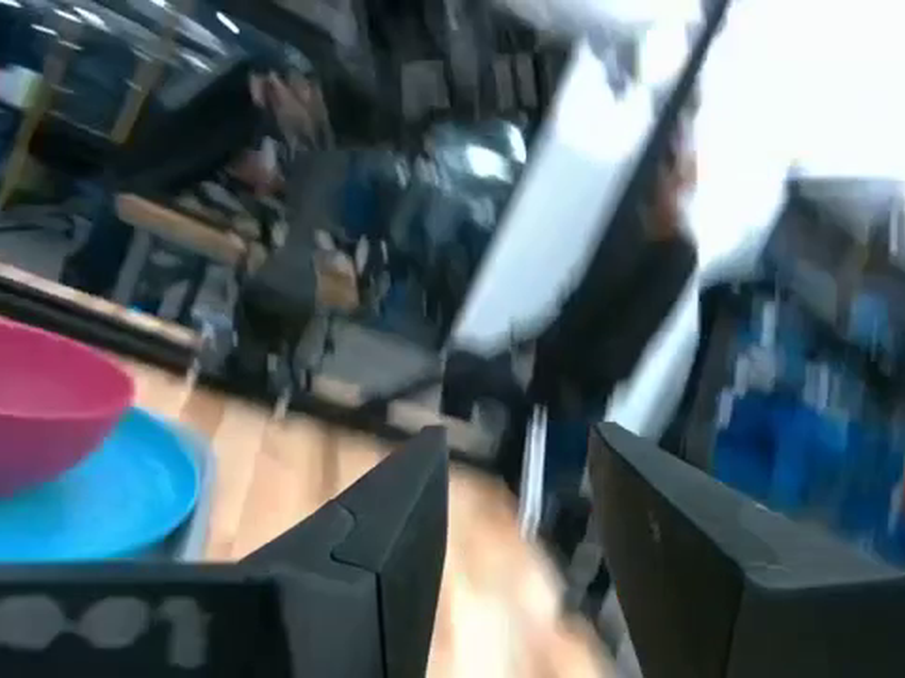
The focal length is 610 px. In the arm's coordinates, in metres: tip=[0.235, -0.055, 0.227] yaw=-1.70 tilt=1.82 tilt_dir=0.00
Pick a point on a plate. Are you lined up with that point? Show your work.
Plate: at (115, 505)
Spot straight below the gripper: below the picture
Error right in the picture: about -0.187 m
Error up in the picture: about 0.303 m
Picture right, in the arm's axes = (cos(yaw), sin(yaw)) = (cos(-1.70), sin(-1.70)) = (-0.129, -0.992)
Picture up, in the arm's axes = (-sin(yaw), cos(yaw)) = (0.992, -0.129)
Move = error right * picture right + error up * picture up = -0.187 * (-0.129, -0.992) + 0.303 * (0.992, -0.129) = (0.325, 0.146) m
Goal = tip + move = (0.235, -0.055) + (0.325, 0.146) = (0.560, 0.091) m
Length of the move = sqrt(0.325^2 + 0.146^2) = 0.356 m
Lined up (within 0.02 m)? 0.356 >= 0.02, so no
